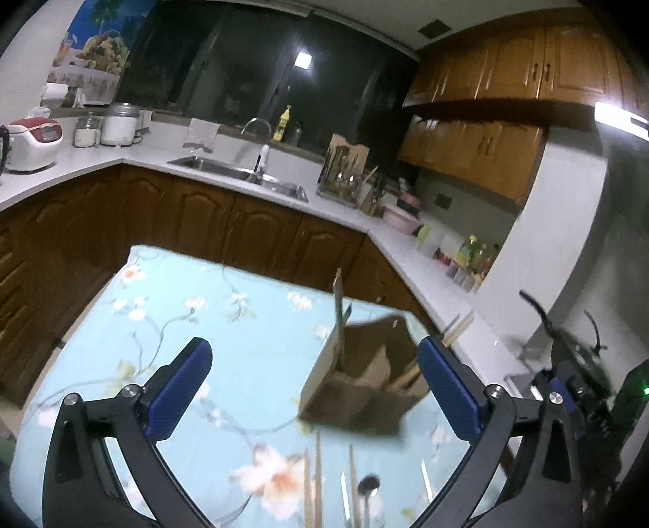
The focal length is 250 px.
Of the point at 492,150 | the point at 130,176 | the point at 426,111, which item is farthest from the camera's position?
the point at 426,111

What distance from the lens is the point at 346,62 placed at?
4.766ft

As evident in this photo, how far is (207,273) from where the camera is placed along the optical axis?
0.536 m

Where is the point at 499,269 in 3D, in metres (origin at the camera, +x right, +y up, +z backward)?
(0.749, -0.010, -0.801)

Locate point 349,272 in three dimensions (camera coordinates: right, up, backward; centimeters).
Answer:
(21.6, -3.1, -143.7)

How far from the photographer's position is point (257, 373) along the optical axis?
1.197ft

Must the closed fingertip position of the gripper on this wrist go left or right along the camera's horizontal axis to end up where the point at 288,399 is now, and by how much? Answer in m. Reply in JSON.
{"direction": "left", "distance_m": 0.036}

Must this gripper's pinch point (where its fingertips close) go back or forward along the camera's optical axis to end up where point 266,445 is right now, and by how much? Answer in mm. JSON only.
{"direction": "forward", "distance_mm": 131}

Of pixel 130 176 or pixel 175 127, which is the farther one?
pixel 175 127

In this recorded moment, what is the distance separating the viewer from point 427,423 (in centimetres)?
36.8

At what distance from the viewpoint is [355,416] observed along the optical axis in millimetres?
307

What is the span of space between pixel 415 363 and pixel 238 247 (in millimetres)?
1157

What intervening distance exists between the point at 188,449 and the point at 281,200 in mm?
1137

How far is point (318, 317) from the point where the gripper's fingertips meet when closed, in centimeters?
43.5

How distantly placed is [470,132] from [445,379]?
142.9 centimetres

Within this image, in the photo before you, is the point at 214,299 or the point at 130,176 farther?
the point at 130,176

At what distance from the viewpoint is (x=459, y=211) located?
1383 millimetres

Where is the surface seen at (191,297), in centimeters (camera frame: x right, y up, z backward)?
(-23.8, -6.0, -45.0)

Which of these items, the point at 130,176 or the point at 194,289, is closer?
the point at 194,289

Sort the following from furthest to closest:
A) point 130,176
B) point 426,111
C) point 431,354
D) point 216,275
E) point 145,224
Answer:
point 426,111, point 145,224, point 130,176, point 216,275, point 431,354

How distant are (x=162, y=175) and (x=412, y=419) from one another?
1398 millimetres

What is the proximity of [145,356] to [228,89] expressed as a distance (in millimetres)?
1911

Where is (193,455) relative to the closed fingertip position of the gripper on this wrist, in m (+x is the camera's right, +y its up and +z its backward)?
(-0.141, -0.189, -0.079)

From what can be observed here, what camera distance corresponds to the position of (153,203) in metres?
1.119

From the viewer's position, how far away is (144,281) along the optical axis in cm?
42.5

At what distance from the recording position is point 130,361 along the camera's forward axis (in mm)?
275

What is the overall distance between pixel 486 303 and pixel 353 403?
2.756ft
